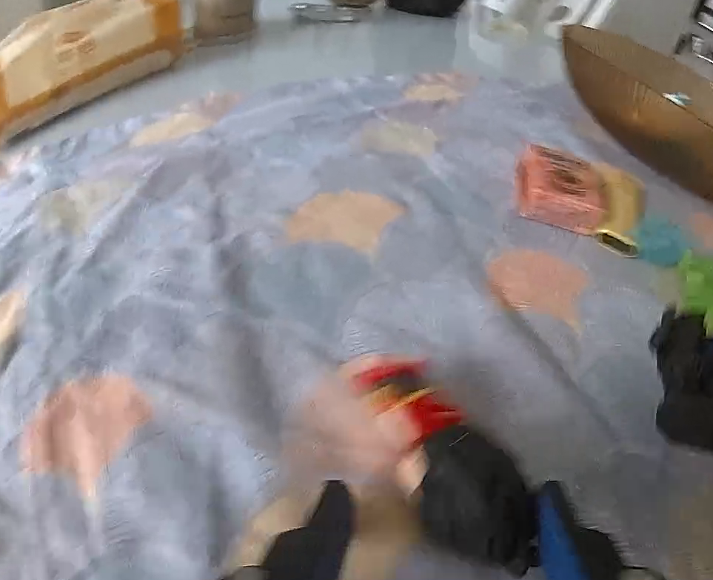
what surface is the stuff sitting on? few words a table with a patterned blue-grey cloth
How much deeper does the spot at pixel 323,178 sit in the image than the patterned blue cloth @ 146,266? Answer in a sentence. The spot at pixel 323,178 is more remote from the camera than the patterned blue cloth @ 146,266 by 5.1 cm.
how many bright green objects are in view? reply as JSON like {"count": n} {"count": 1}
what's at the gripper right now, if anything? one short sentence A blurry black item and a red item are right at the gripper jaws, next to a hand, but it's too blurred to tell if they're gripped.
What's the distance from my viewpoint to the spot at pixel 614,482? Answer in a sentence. Relative to the camera, the spot at pixel 614,482 sits at a depth of 12.5 cm.
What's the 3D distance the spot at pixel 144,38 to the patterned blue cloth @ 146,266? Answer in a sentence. The actual distance between the spot at pixel 144,38 and the patterned blue cloth @ 146,266 is close to 26.5 cm.
